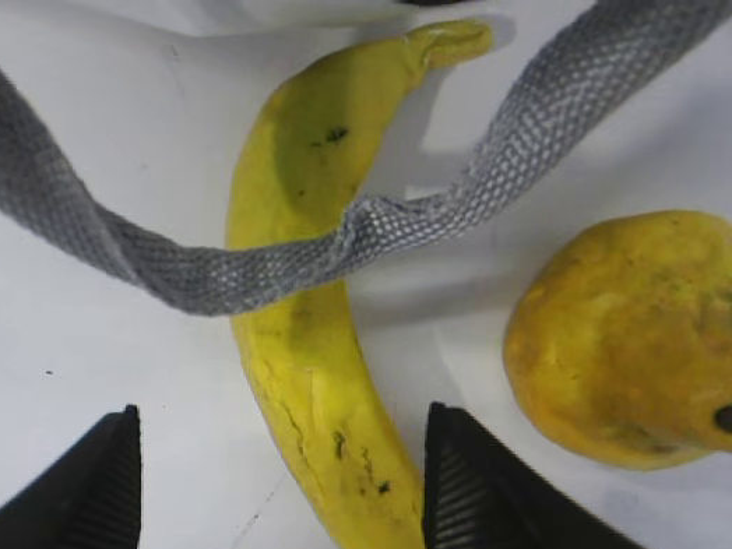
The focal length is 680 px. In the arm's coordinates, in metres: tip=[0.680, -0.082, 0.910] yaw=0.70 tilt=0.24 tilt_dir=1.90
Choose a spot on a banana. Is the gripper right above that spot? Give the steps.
Banana: at (312, 335)
Spot straight below the gripper: (256, 361)
Error right in the picture ≈ 0.014 m
Error up in the picture ≈ 0.008 m
Picture right, in the arm's axes = (cos(yaw), sin(yaw)) = (cos(0.70), sin(0.70)) = (0.765, 0.644)
Picture up, in the arm's axes = (-sin(yaw), cos(yaw)) = (-0.644, 0.765)
Move = error right × picture right + error up × picture up = 0.014 × (0.765, 0.644) + 0.008 × (-0.644, 0.765) = (0.006, 0.015) m
Goal = tip + move = (0.680, -0.082) + (0.006, 0.015) = (0.686, -0.067) m
Distance to move = √(0.006² + 0.015²) = 0.016 m
Lined up (within 0.02 m)? 0.016 < 0.02, so yes
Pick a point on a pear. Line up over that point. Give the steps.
Pear: at (620, 335)
Spot straight below the gripper: (256, 361)
Error right in the picture ≈ 0.084 m
Error up in the picture ≈ 0.011 m
Picture right, in the arm's axes = (cos(yaw), sin(yaw)) = (cos(0.70), sin(0.70)) = (0.765, 0.644)
Picture up, in the arm's axes = (-sin(yaw), cos(yaw)) = (-0.644, 0.765)
Move = error right × picture right + error up × picture up = 0.084 × (0.765, 0.644) + 0.011 × (-0.644, 0.765) = (0.057, 0.063) m
Goal = tip + move = (0.680, -0.082) + (0.057, 0.063) = (0.737, -0.019) m
Distance to move = √(0.057² + 0.063²) = 0.085 m
Lined up to begin with (within 0.02 m)? 0.085 ≥ 0.02, so no
